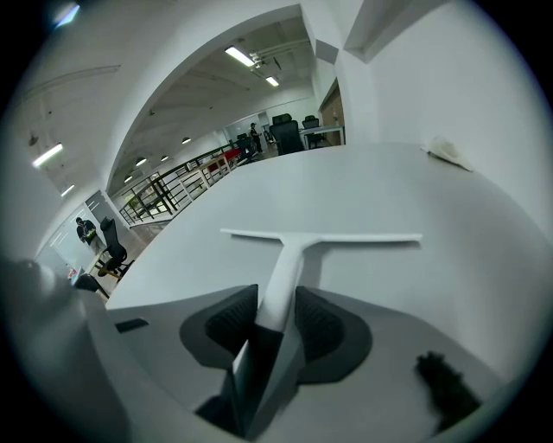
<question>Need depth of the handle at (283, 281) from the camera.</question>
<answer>The camera is 10 centimeters from the handle at (283, 281).</answer>
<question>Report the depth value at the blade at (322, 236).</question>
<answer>It's roughly 13 centimeters from the lens.</answer>
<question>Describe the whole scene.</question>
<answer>A gripper with black fingers holds a white T-shaped tool over a pale table. A crumpled whitish item lies at the far right of the table and a dark object is at the lower right. Behind the table is an office-like room with black chairs, railings and ceiling lights.</answer>
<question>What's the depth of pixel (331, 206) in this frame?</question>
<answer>Roughly 19 centimeters from the viewpoint.</answer>
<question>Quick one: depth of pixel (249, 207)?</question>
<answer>I'd estimate 27 centimeters.</answer>
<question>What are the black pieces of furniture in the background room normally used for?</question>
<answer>Sitting on</answer>
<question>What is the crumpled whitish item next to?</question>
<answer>It is on the table next to the white wall.</answer>
